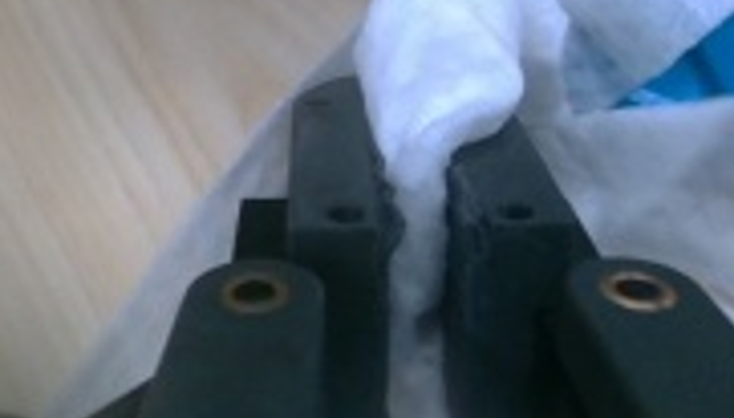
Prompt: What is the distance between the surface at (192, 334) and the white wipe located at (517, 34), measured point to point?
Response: 1.7 inches

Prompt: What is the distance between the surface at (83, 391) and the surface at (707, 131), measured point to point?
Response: 2.9 inches

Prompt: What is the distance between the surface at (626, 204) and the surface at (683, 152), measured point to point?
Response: 0.3 inches

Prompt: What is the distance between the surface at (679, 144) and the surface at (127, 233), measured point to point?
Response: 3.0 inches

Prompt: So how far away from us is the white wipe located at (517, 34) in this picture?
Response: 3.4 inches

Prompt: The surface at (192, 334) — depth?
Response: 2.4 inches

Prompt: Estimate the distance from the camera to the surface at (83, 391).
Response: 4.0 inches

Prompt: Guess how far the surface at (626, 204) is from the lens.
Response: 3.8 inches

